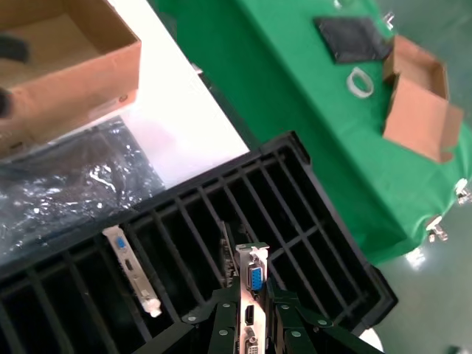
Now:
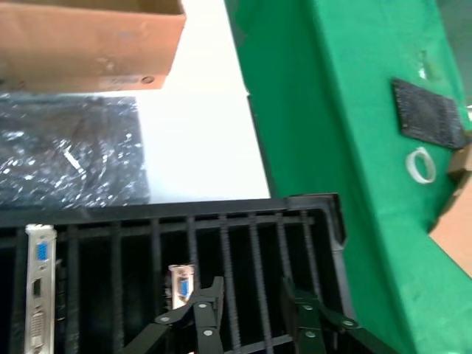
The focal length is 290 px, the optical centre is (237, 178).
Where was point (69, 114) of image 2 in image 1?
[78, 148]
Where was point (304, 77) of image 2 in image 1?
[240, 43]
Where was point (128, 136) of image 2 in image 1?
[128, 147]
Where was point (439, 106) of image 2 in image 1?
[359, 27]
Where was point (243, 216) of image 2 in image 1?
[234, 172]
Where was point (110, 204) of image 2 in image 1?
[141, 199]
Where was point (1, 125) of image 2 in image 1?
[37, 174]
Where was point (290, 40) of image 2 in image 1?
[216, 14]
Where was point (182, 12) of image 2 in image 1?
[137, 39]
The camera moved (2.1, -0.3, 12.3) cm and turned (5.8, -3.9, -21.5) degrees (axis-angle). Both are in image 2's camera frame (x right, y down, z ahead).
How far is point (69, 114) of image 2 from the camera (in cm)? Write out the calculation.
In image 1: (78, 148)
Lens distortion: small
Without the rotation = (78, 148) rotated by (-5.8, 3.9, 21.5) degrees = (120, 127)
Parallax in x = 120 − 69 = 51 px
Pixels from centre = 120 − 237 = -117 px
Depth = (focal length × move right − pixels from centre × move ahead) ÷ parallax = (290 × 2.1 − (-117) × 12.3) ÷ 51 = (609 − (-1439.1)) ÷ 51 = 2048.1 ÷ 51 = 40.2 cm
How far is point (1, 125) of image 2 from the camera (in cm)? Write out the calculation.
In image 1: (37, 174)
Lens distortion: small
Without the rotation = (37, 174) rotated by (-5.8, 3.9, 21.5) degrees = (75, 136)
Parallax in x = 75 − 1 = 74 px
Pixels from centre = 75 − 237 = -162 px
Depth = (focal length × move right − pixels from centre × move ahead) ÷ parallax = (290 × 2.1 − (-162) × 12.3) ÷ 74 = (609 − (-1992.6)) ÷ 74 = 2601.6 ÷ 74 = 35.2 cm
